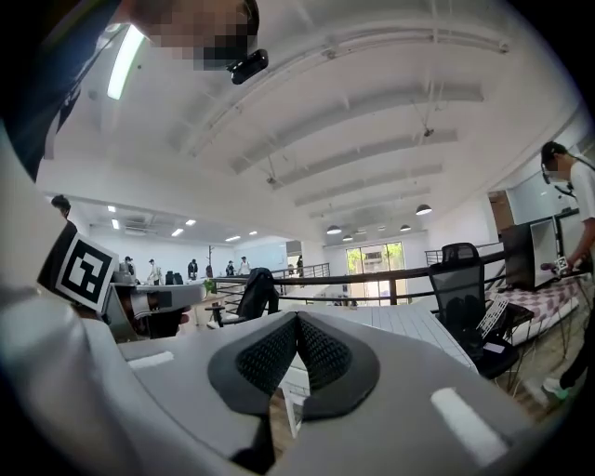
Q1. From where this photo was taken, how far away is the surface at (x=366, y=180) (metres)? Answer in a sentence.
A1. The depth of the surface at (x=366, y=180) is 3.99 m.

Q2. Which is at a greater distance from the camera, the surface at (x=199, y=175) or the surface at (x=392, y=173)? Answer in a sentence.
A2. Of the surface at (x=199, y=175) and the surface at (x=392, y=173), the one with the larger depth is the surface at (x=392, y=173).

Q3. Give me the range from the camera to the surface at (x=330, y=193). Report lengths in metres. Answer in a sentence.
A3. The camera sees the surface at (x=330, y=193) at a depth of 4.53 m.

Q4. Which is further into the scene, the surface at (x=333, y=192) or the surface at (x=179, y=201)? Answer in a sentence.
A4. Between the surface at (x=179, y=201) and the surface at (x=333, y=192), the one that lies farther from the camera is the surface at (x=333, y=192).

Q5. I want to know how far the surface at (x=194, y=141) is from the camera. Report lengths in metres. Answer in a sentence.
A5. Seen from the camera, the surface at (x=194, y=141) lies at a depth of 1.80 m.

